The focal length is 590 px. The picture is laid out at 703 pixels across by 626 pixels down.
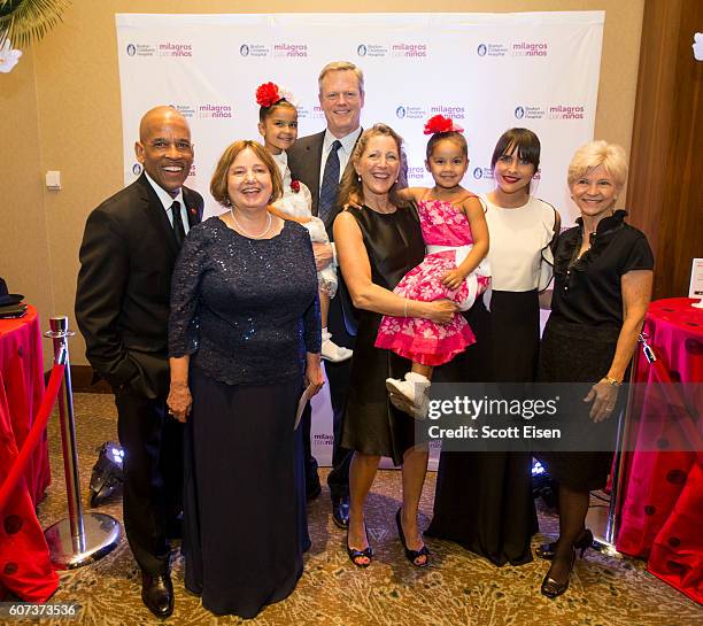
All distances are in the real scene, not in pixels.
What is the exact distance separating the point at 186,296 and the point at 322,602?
4.37ft

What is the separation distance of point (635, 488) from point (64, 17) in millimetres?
4734

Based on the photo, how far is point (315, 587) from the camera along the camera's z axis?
8.05 ft

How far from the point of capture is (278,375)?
85.0 inches

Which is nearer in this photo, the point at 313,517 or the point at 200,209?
the point at 200,209

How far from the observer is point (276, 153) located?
294cm

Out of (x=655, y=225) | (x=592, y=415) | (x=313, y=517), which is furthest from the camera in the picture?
(x=655, y=225)

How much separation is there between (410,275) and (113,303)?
1.09 metres

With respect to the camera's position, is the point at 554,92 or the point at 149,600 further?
the point at 554,92

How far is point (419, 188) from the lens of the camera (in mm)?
2553

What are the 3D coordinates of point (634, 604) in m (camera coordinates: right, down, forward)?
(1.14, 1.17, 2.38)

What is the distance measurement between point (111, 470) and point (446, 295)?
83.3 inches

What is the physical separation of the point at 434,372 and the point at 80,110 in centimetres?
354

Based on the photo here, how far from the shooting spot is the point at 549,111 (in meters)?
4.02

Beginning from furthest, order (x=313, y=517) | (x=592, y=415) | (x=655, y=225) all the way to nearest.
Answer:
(x=655, y=225)
(x=313, y=517)
(x=592, y=415)

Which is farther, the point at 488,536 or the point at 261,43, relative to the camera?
the point at 261,43

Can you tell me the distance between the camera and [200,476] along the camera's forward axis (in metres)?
2.21

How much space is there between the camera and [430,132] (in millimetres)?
2412

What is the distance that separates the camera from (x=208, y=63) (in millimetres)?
4039

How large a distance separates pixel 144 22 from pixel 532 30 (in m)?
2.60

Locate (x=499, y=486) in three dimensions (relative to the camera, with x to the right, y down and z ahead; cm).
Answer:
(64, 75, 258)

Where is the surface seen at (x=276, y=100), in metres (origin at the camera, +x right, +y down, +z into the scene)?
(-0.36, -1.02, 2.86)

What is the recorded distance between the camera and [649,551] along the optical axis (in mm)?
2676
